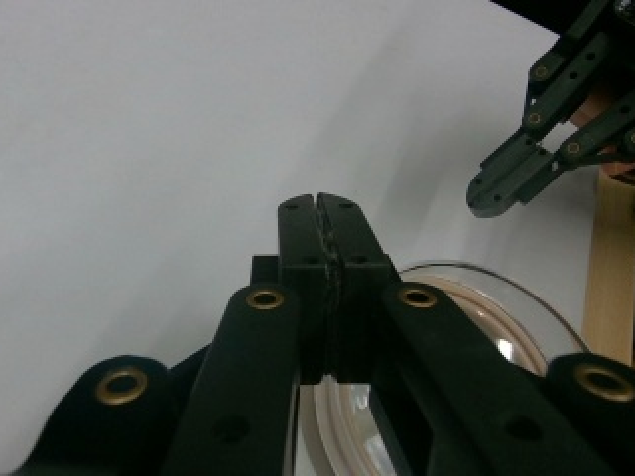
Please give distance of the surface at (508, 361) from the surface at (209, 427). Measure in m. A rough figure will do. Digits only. 0.04
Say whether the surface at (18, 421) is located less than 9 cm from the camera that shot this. nope
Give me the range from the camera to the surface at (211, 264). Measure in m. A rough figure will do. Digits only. 0.22
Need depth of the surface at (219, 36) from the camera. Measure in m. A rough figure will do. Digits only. 0.32
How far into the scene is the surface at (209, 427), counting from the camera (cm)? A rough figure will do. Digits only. 5
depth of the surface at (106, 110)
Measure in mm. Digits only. 252
